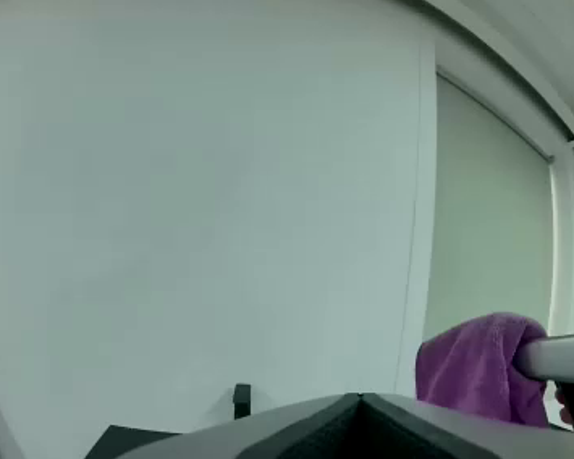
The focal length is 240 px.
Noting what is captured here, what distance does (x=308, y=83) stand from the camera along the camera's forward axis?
84.6cm

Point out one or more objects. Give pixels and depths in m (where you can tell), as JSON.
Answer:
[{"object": "cloth", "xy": [479, 367]}, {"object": "faucet", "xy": [241, 400], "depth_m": 0.530}]

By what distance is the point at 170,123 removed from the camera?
75.4cm

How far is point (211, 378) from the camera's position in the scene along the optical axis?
2.078ft

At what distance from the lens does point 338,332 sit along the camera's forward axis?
0.710 m

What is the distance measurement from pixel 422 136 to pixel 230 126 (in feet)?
2.384

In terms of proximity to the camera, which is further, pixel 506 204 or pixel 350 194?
pixel 506 204

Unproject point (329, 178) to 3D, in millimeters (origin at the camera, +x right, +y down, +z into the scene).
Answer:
(131, -167, 792)

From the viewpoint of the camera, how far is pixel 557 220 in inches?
52.15

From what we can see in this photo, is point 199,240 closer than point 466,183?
Yes

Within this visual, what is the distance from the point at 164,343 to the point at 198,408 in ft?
0.699

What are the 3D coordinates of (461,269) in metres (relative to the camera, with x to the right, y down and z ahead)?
(0.908, 0.183, 1.053)

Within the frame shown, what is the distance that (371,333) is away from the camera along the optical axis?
723 millimetres

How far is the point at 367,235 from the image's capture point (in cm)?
78.0

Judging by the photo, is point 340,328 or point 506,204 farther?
point 506,204

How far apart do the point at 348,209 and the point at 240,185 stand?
342 mm

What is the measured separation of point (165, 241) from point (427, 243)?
2.853 feet

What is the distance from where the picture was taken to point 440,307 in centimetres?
98.9
